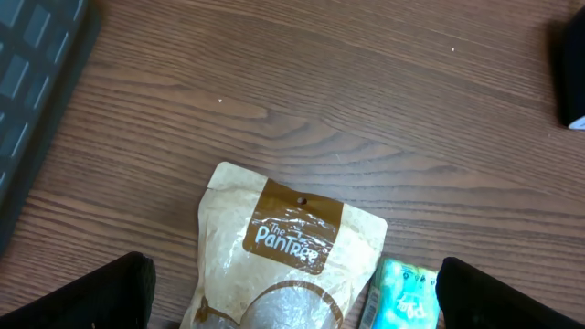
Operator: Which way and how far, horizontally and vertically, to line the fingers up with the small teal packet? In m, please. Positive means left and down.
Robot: -0.086, 0.125
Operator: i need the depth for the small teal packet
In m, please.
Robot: 0.230
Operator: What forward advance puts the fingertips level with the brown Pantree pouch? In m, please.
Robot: 0.109
